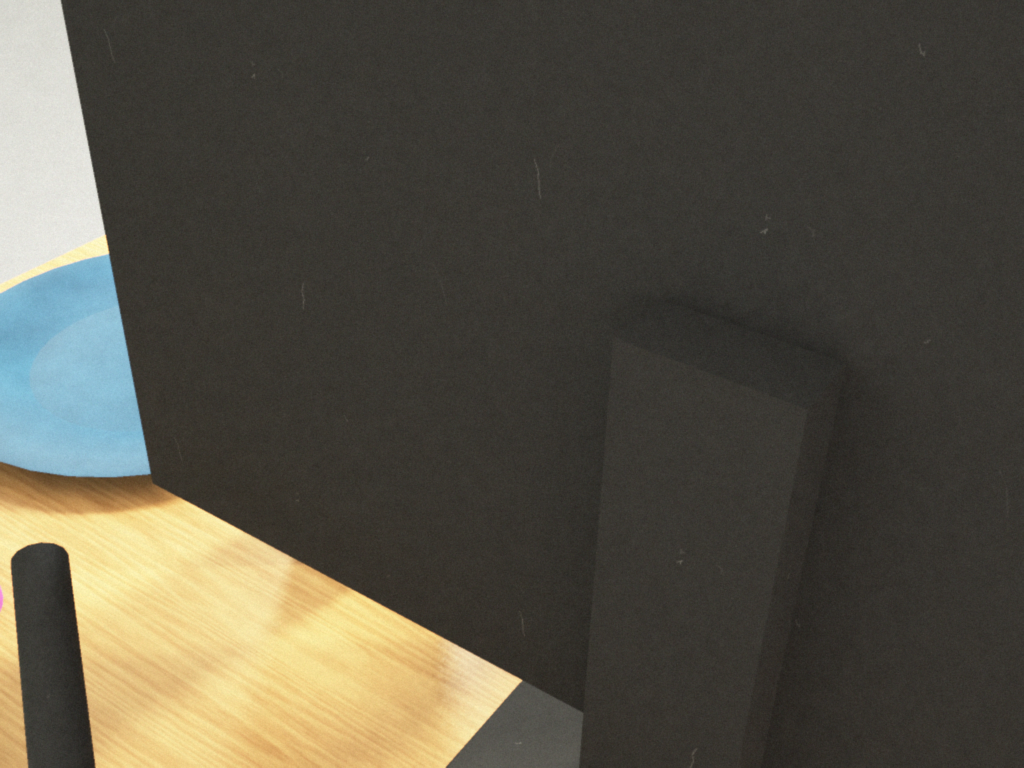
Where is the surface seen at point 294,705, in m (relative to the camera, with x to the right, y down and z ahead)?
(-0.102, 0.151, 0.578)

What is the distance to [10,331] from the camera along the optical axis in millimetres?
815

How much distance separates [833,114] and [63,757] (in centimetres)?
32.5

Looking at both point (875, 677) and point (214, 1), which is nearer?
point (875, 677)

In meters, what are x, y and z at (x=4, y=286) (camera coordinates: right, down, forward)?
(-0.363, -0.070, 0.883)

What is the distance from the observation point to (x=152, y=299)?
489 mm

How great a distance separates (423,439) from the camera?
0.434 metres

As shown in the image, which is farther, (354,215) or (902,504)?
(354,215)

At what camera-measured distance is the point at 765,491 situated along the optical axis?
0.322 metres

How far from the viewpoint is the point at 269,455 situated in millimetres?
494

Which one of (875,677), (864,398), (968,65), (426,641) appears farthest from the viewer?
(426,641)

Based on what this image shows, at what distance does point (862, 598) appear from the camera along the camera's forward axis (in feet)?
1.164

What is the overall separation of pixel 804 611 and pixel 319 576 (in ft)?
1.109

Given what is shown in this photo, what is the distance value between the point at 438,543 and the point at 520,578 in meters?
0.037

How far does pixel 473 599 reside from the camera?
1.516ft

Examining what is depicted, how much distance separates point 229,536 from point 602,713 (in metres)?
0.324

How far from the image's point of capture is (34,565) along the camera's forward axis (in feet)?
1.557

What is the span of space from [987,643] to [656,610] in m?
0.092

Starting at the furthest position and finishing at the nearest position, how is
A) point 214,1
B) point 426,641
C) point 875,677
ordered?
point 426,641 → point 214,1 → point 875,677

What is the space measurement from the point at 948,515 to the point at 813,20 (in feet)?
0.438

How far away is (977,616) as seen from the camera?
335mm

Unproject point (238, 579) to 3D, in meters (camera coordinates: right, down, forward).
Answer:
(-0.143, 0.102, 0.645)
